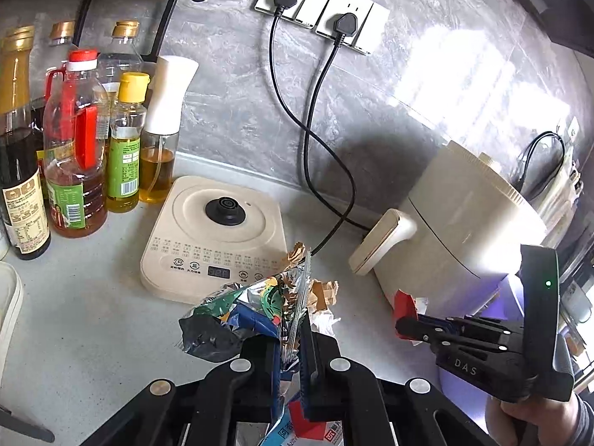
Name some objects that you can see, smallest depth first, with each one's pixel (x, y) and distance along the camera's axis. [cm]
1. yellow-capped oil bottle: [127, 119]; 23.0 cm
2. beige electric kettle base: [187, 256]; 26.5 cm
3. beige air fryer: [461, 229]; 27.0 cm

